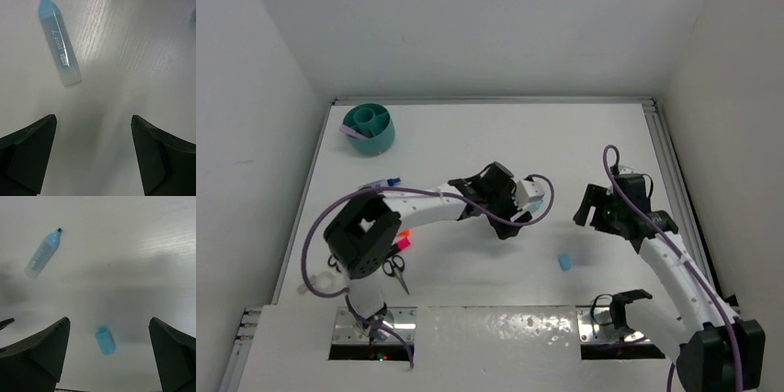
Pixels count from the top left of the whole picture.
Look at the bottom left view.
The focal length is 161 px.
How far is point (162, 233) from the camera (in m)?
0.214
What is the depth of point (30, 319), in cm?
31.3
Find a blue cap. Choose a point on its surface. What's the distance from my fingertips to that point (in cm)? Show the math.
Where the fingertips would meet: pixel (109, 320), depth ≈ 14.9 cm
Blue cap: pixel (105, 341), depth ≈ 26.0 cm
Forward = object depth - fingertip depth = 26.0 - 14.9 = 11.1 cm
Right of the fingertips ≈ -0.8 cm
Down from the fingertips ≈ 5.1 cm
Total distance = sqrt(forward^2 + right^2 + down^2) = sqrt(11.1^2 + (-0.8)^2 + 5.1^2) = 12.2 cm
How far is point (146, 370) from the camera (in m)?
0.266
